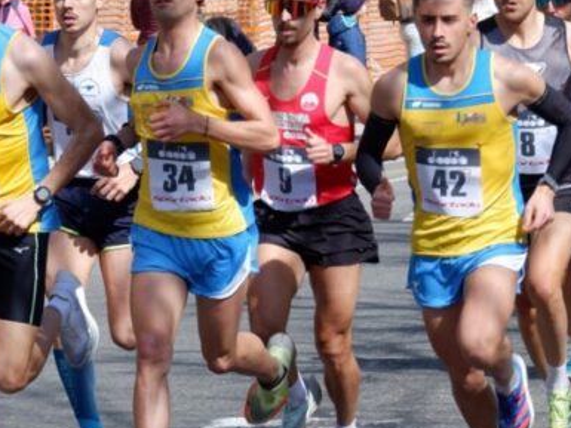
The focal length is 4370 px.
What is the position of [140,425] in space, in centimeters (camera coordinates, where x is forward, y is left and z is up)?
(1362, 45, -66)

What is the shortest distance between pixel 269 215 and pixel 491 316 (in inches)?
71.1

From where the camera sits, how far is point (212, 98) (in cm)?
1397

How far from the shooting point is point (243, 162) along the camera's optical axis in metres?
14.4

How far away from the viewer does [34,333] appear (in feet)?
46.6

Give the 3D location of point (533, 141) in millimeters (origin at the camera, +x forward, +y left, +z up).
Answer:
(16235, -917, 269)

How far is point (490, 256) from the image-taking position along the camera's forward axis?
14.1 m

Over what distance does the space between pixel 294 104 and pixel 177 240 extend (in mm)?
1283

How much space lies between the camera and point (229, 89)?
13920mm

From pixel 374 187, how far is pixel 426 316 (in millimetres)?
455

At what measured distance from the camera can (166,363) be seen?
13.8 meters

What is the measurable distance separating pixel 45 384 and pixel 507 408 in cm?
529

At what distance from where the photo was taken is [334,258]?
15.2 m

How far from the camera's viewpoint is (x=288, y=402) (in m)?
15.4

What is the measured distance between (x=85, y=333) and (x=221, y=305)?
91 centimetres

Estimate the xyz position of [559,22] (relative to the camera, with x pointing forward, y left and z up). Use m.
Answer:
(16.68, -1.04, 0.73)

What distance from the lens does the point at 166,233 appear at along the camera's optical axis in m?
14.1

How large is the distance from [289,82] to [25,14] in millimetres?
3883
